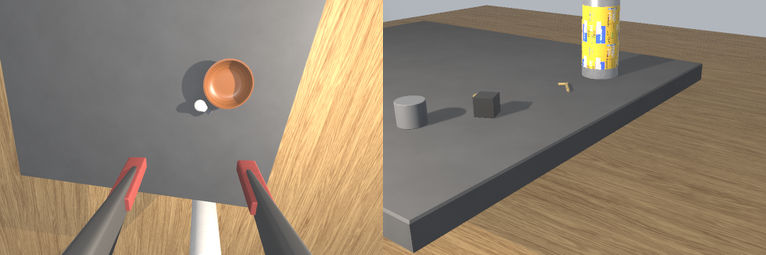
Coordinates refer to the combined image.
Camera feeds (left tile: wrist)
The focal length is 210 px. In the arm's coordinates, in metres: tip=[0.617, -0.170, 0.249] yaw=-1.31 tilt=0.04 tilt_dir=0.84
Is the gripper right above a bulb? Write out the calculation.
Bulb: pixel (202, 106)
Spot straight below the gripper: (196, 82)
Offset right in the picture ~ 0.012 m
Offset up in the picture ~ -0.044 m
Picture right, in the arm's axes = (cos(yaw), sin(yaw)) = (cos(-1.31), sin(-1.31)) = (0.258, -0.966)
Picture up, in the arm's axes = (-sin(yaw), cos(yaw)) = (0.966, 0.258)
Move = offset right * picture right + offset up * picture up = 0.012 * (0.258, -0.966) + (-0.044) * (0.966, 0.258) = (-0.039, -0.023) m
Goal = tip + move = (0.617, -0.170) + (-0.039, -0.023) = (0.578, -0.193) m
Distance to move = sqrt((-0.039)**2 + (-0.023)**2) = 0.045 m
Lined up (within 0.02 m)? 0.045 >= 0.02, so no
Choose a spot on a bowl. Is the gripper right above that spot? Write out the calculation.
Bowl: pixel (228, 83)
Spot straight below the gripper: (196, 82)
Offset right in the picture ~ 0.060 m
Offset up in the picture ~ 0.001 m
Picture right, in the arm's axes = (cos(yaw), sin(yaw)) = (cos(-1.31), sin(-1.31)) = (0.258, -0.966)
Picture up, in the arm's axes = (-sin(yaw), cos(yaw)) = (0.966, 0.258)
Move = offset right * picture right + offset up * picture up = 0.060 * (0.258, -0.966) + 0.001 * (0.966, 0.258) = (0.016, -0.058) m
Goal = tip + move = (0.617, -0.170) + (0.016, -0.058) = (0.633, -0.228) m
Distance to move = sqrt(0.016**2 + (-0.058)**2) = 0.060 m
Lined up (within 0.02 m)? 0.060 >= 0.02, so no
